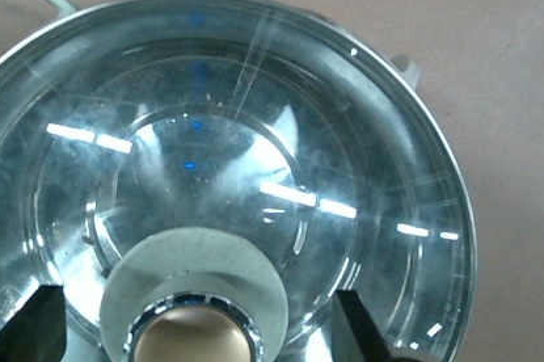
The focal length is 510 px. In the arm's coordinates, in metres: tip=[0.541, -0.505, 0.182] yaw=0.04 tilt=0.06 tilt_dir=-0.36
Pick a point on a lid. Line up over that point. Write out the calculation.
Lid: at (155, 113)
Going straight down, the gripper lands at: (199, 321)
Offset right in the picture ~ -0.025 m
Offset up in the picture ~ 0.058 m
Picture right, in the arm's axes = (cos(yaw), sin(yaw)) = (cos(0.04), sin(0.04)) = (0.999, 0.040)
Picture up, in the arm's axes = (-sin(yaw), cos(yaw)) = (-0.040, 0.999)
Move = offset right * picture right + offset up * picture up = -0.025 * (0.999, 0.040) + 0.058 * (-0.040, 0.999) = (-0.027, 0.057) m
Goal = tip + move = (0.541, -0.505) + (-0.027, 0.057) = (0.514, -0.448) m
Distance to move = sqrt((-0.027)**2 + 0.057**2) = 0.063 m
Already lined up (within 0.02 m)? 0.063 >= 0.02, so no
